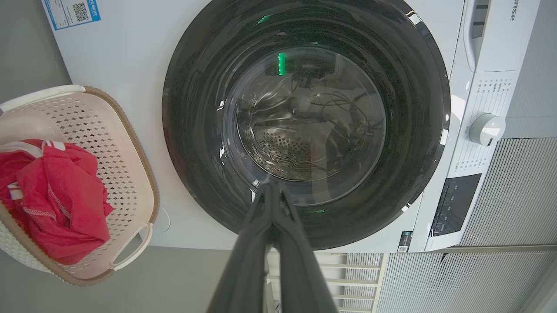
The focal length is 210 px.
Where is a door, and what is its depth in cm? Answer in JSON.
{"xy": [304, 121], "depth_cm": 36.7}
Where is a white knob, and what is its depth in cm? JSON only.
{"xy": [487, 128], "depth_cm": 31.5}
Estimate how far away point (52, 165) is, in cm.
26.1
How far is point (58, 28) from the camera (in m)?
0.32
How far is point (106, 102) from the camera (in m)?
0.33
